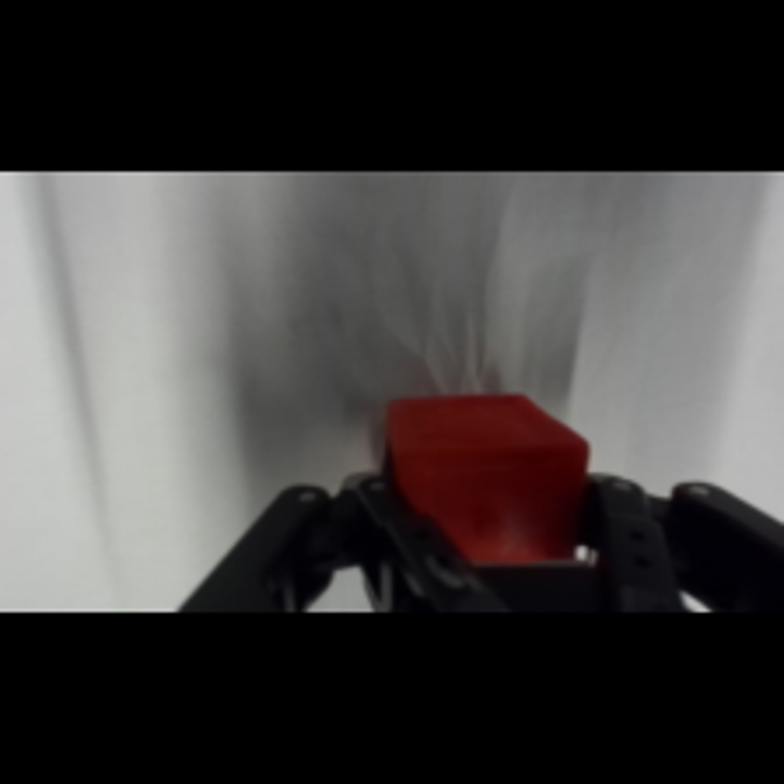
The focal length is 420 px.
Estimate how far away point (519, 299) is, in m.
0.178
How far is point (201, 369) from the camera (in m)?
0.173
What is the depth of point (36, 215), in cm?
15.5
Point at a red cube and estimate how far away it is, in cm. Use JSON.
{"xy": [481, 470], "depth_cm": 11.5}
